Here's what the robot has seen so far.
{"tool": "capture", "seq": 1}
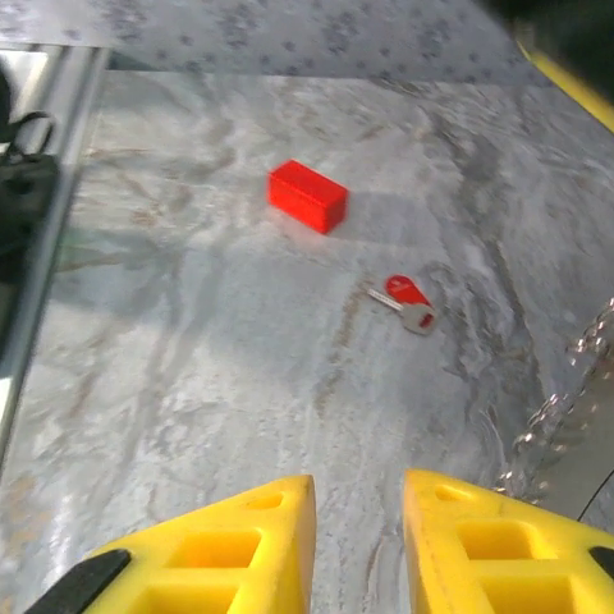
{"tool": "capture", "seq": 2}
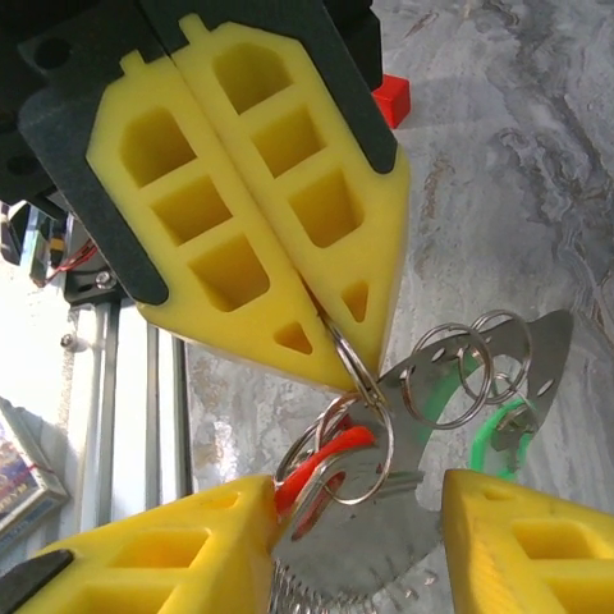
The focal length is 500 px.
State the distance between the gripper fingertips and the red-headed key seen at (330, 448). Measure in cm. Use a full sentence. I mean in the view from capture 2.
The straight-line distance between the gripper tips and the red-headed key seen at (330, 448) is 1.1 cm.

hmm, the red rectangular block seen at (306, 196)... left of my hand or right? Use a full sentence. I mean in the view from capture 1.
For alignment with the red rectangular block seen at (306, 196), the direction of travel is left.

